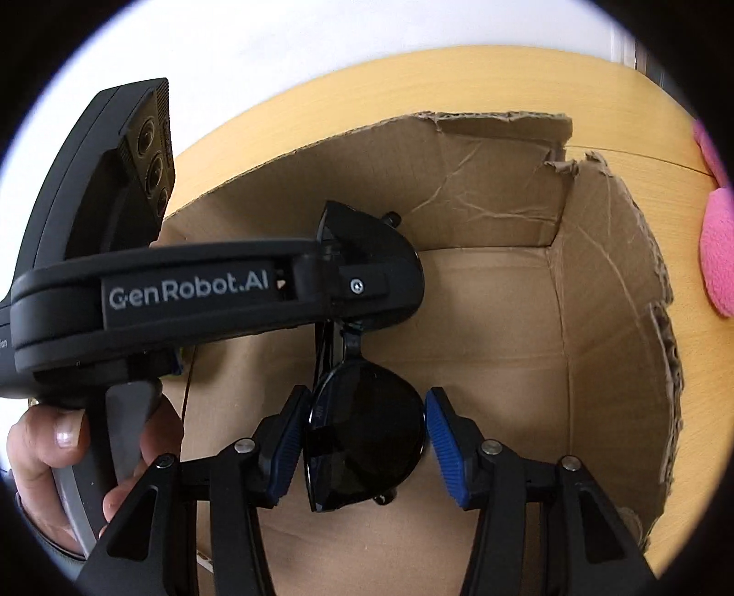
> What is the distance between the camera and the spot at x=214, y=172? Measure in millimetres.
353
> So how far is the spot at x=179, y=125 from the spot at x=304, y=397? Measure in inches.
32.5
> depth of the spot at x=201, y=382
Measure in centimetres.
18.4
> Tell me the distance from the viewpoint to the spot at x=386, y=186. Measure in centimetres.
12.6
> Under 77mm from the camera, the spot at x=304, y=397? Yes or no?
no
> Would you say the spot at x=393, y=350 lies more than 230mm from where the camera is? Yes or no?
no
